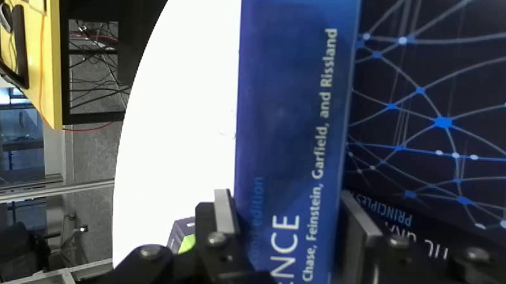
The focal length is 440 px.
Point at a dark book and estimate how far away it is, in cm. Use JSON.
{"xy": [469, 133], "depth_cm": 21.3}
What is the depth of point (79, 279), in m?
2.814
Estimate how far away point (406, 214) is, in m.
0.248
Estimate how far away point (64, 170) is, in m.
4.060
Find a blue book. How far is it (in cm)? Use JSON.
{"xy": [290, 95], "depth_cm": 13.3}
